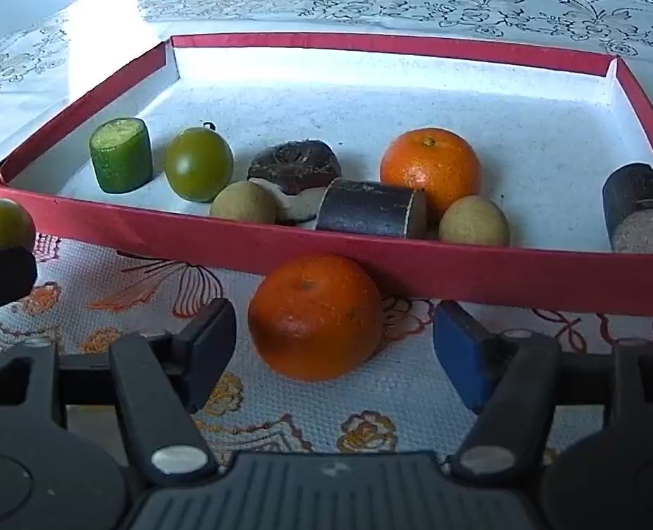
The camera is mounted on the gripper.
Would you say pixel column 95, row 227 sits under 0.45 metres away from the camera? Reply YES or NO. YES
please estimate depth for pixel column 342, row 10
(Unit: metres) ~0.473 metres
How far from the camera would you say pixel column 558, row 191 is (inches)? ~9.2 inches
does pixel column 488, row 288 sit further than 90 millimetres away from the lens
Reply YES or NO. YES
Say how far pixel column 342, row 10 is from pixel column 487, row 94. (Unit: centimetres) ~23.6 centimetres
